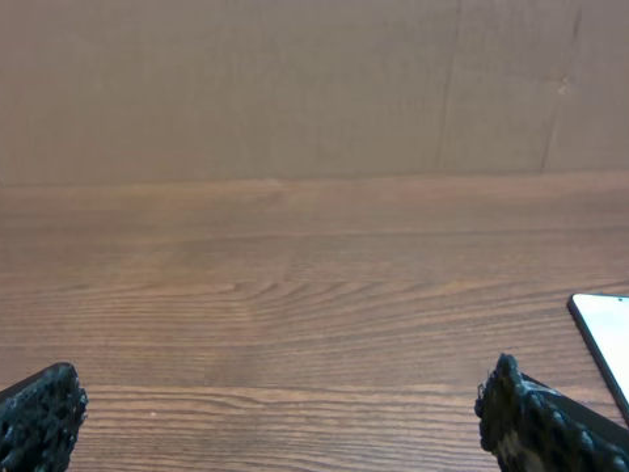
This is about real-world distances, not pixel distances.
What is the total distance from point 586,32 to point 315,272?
1.483ft

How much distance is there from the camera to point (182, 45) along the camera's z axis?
0.539 meters

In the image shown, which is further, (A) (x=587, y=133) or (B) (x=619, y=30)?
(A) (x=587, y=133)

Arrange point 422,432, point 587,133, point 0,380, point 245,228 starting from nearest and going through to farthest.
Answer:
point 422,432 → point 0,380 → point 245,228 → point 587,133

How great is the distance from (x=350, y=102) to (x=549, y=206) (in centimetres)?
27.8

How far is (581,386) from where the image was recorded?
11.74 inches

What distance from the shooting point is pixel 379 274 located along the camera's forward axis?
412 mm

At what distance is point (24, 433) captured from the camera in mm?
74

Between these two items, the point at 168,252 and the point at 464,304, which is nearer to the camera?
the point at 464,304

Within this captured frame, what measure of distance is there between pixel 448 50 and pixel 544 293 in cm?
32.7

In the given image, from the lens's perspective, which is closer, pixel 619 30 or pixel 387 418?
pixel 387 418

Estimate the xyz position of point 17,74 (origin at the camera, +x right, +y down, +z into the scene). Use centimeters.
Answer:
(-40.7, -22.2, 55.6)

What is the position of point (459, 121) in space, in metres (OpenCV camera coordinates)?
(0.195, -0.155, 0.587)

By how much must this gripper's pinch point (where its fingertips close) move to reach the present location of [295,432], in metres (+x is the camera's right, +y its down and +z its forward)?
(-0.006, 0.091, 0.175)

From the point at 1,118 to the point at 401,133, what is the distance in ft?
1.877

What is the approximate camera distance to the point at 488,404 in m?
0.102

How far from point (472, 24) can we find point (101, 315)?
531 millimetres

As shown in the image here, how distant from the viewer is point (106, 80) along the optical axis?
559mm

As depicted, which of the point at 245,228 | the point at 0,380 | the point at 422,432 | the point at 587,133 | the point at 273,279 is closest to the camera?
the point at 422,432

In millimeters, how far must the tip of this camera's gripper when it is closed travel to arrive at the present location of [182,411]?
223

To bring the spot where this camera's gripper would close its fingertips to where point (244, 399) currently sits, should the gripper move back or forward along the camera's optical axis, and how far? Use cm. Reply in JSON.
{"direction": "forward", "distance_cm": 19.7}

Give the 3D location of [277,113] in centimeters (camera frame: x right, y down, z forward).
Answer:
(-5.2, -16.8, 58.2)

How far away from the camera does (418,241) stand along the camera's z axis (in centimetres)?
46.3

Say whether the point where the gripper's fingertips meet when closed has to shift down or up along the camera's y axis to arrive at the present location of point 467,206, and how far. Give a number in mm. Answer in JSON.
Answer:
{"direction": "up", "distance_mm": 70}

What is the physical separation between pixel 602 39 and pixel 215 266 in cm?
54.1

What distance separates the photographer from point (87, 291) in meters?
0.400

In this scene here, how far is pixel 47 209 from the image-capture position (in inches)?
22.20
